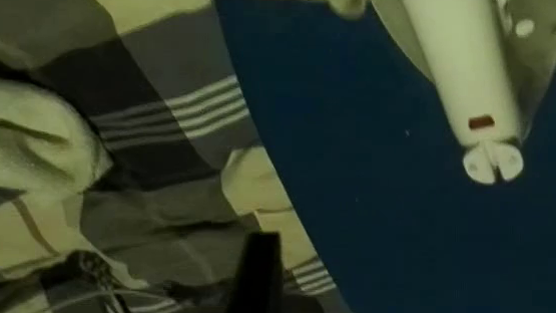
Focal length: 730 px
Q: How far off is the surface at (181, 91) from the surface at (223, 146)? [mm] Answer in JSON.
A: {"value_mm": 65}
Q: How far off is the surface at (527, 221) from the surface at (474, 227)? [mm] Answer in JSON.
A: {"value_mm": 43}
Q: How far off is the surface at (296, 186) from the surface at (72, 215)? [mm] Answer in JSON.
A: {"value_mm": 222}
